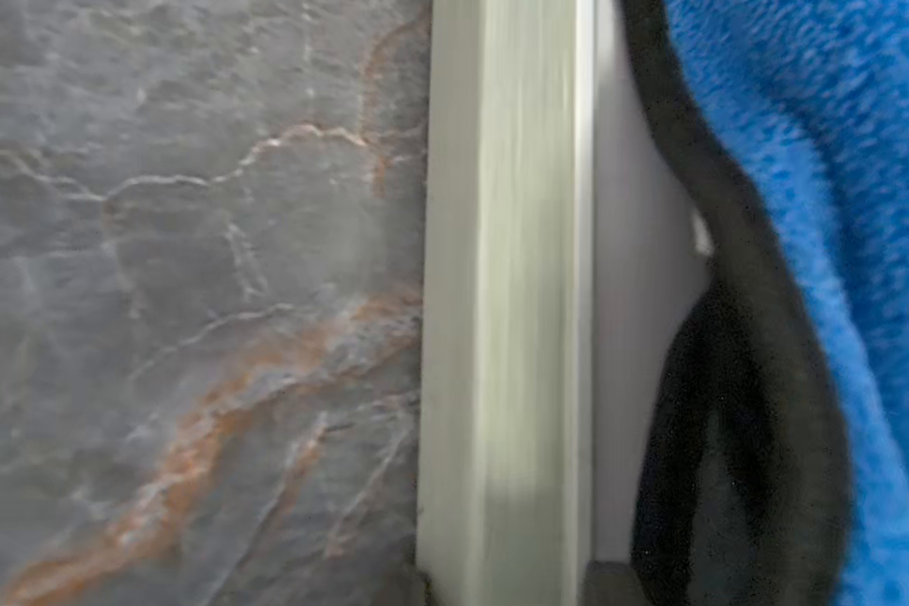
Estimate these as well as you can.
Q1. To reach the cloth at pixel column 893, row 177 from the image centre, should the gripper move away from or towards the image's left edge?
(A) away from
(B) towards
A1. (A) away from

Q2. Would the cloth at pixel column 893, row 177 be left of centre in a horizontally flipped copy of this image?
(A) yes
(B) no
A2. (A) yes

